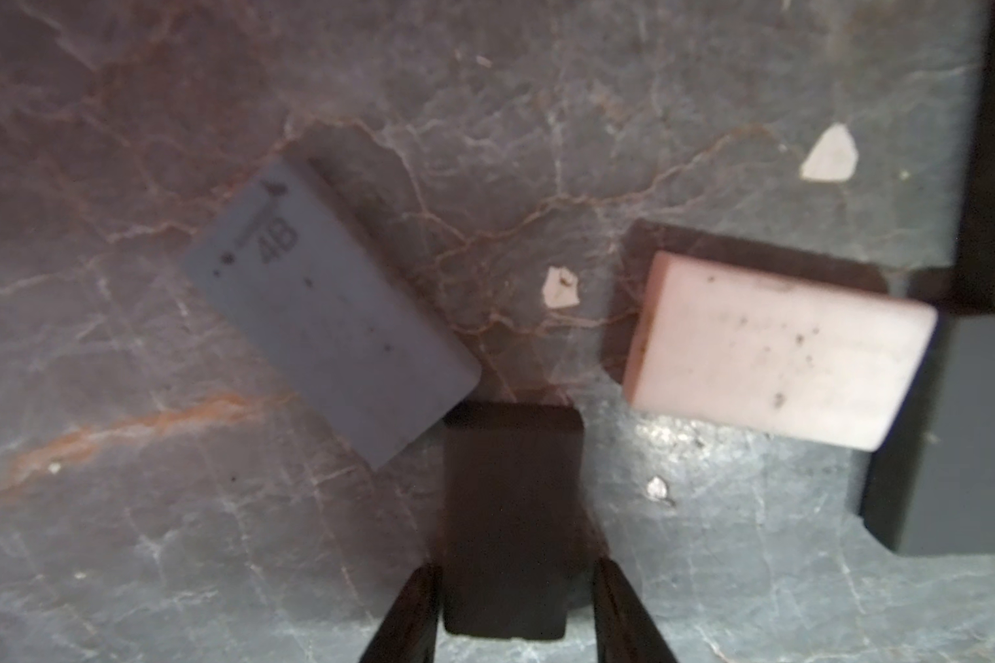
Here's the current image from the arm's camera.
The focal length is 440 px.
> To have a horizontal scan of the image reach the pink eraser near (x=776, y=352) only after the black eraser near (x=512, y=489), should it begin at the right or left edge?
left
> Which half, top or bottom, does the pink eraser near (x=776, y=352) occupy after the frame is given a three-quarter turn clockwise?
top
